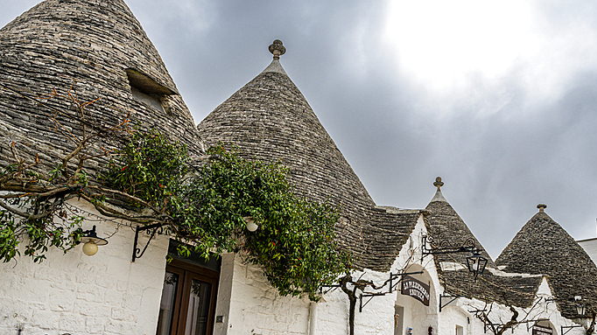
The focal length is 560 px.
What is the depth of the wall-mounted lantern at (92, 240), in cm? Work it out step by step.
Endpoints: (85, 254), (105, 239)
Physical span ≈ 27.0 cm
Span in pixels = √((105 - 85)² + (254 - 239)²) = 25 px
Distance from the camera = focal length × physical span / span in pixels = 560 × 27.0 / 25 = 604.8 cm
